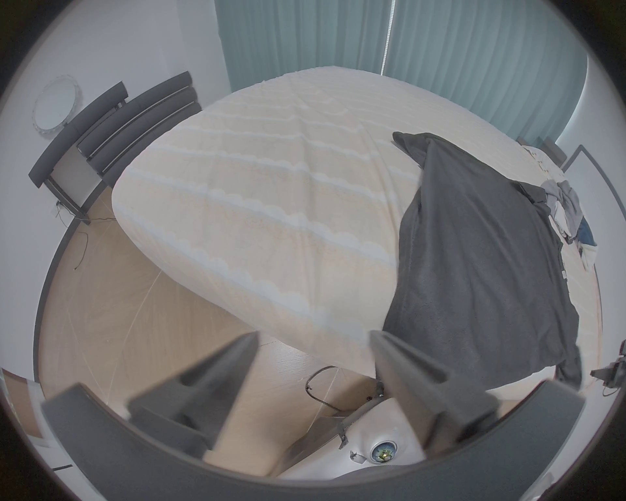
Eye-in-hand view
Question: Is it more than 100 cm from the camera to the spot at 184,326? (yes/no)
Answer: No

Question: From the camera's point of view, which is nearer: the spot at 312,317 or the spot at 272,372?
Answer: spot at 312,317

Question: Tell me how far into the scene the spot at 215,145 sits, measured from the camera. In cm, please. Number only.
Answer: 24.3

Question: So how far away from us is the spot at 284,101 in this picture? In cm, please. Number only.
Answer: 33.0

